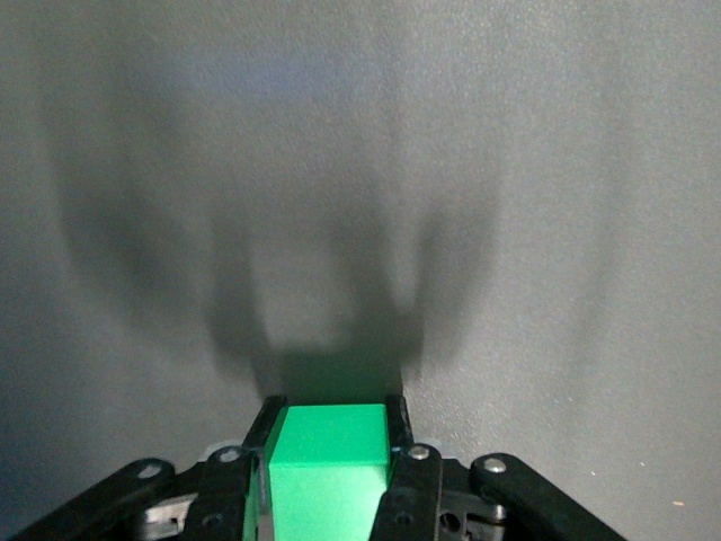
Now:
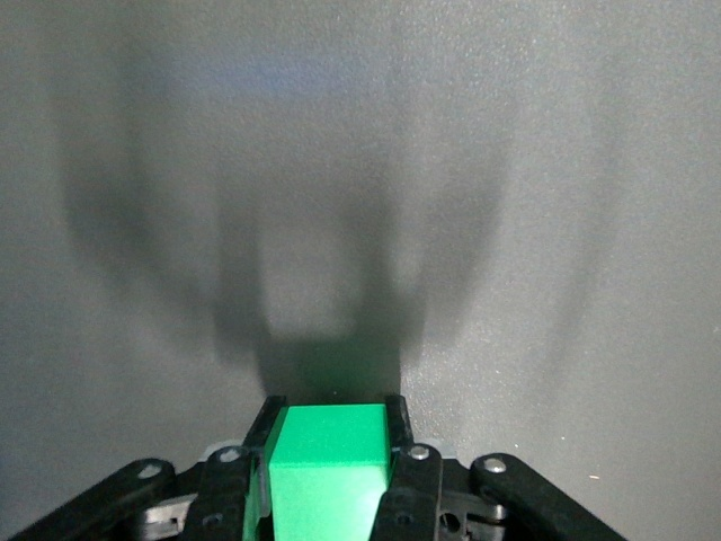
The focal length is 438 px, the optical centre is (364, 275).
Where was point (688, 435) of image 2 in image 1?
out of view
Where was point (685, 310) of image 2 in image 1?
out of view
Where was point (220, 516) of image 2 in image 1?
on the gripper
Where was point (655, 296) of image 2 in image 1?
out of view
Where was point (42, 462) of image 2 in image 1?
hidden
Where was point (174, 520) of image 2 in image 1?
on the gripper
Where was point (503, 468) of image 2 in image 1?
on the gripper
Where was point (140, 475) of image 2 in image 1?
on the gripper
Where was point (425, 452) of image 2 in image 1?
on the gripper
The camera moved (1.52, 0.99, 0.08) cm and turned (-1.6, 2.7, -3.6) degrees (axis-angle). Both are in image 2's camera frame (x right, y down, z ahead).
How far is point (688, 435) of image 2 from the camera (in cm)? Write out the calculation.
Match in image 1: out of view, so can't triangulate
Estimated depth ≈ 16.9 cm
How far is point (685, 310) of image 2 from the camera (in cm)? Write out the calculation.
Match in image 1: out of view, so can't triangulate
Estimated depth ≈ 15.3 cm
